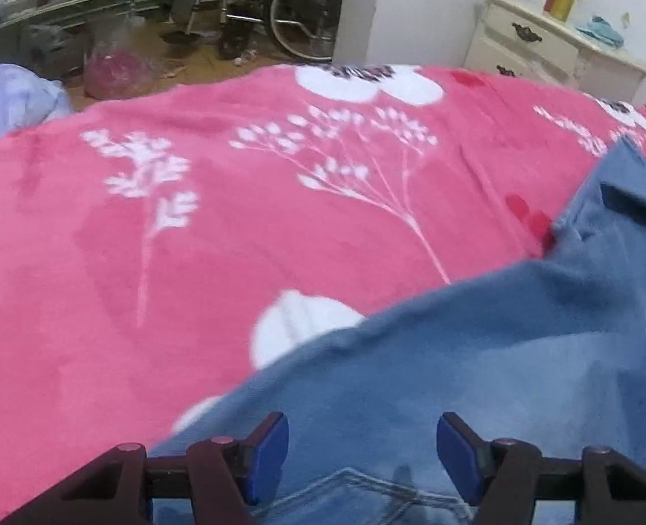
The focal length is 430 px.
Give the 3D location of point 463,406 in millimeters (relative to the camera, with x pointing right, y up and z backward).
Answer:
(74, -75, -208)

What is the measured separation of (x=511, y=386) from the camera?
0.217 meters

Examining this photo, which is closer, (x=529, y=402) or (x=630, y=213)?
(x=529, y=402)

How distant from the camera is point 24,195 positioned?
12.10 inches

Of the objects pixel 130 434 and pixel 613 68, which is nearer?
pixel 130 434

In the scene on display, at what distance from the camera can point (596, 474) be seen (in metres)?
0.067

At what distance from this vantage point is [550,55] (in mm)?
1195

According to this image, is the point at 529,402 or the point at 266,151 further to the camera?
the point at 266,151

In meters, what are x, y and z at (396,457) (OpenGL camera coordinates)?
(0.035, -0.094, -0.190)

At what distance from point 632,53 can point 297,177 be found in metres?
1.602

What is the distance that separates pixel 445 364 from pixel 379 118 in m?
0.307

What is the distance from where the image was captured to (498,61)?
1429 millimetres

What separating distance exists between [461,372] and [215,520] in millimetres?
186

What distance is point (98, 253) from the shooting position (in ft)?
0.910

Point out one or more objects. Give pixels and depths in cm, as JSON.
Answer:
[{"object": "wheelchair", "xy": [290, 5], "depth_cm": 167.1}, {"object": "jeans", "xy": [473, 364], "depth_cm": 22.6}, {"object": "cream nightstand", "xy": [541, 49], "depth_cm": 122.6}, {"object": "teal cloth", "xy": [601, 29], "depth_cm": 115.7}]

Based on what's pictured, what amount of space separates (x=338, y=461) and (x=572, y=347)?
0.166 meters

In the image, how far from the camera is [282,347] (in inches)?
9.68

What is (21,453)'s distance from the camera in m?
0.176
